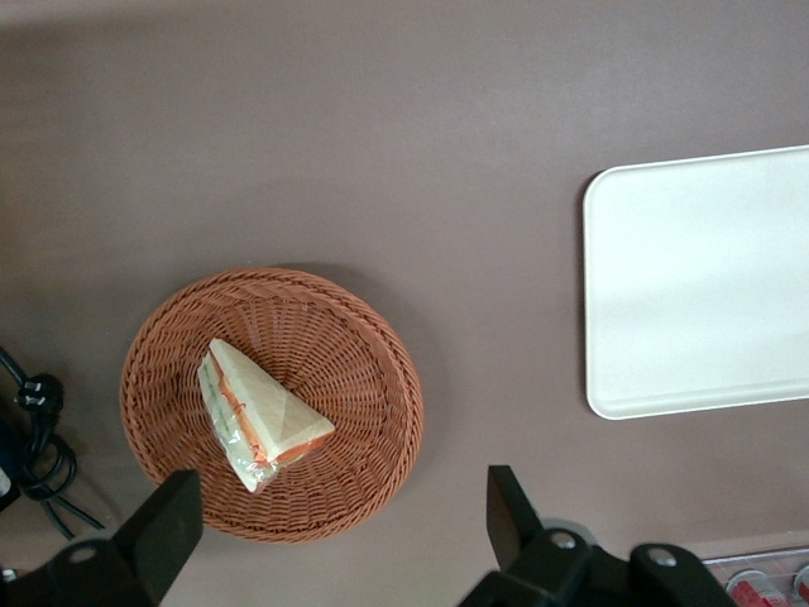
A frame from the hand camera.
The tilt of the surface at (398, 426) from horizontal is 64 degrees.
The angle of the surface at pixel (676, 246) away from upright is 90 degrees.
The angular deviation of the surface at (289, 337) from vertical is 89 degrees.
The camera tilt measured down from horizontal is 76 degrees.
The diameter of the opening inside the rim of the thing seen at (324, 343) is 0.273 metres.
